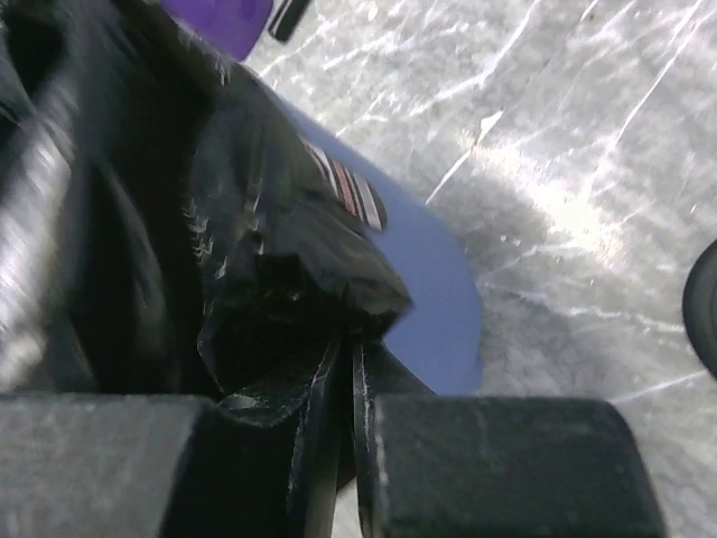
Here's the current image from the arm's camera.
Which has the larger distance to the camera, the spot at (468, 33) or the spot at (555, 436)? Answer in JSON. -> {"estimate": "spot at (468, 33)"}
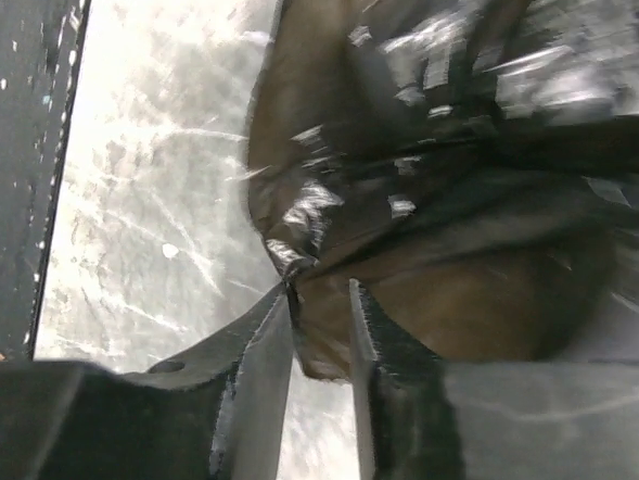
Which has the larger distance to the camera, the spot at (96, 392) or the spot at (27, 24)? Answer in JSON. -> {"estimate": "spot at (27, 24)"}
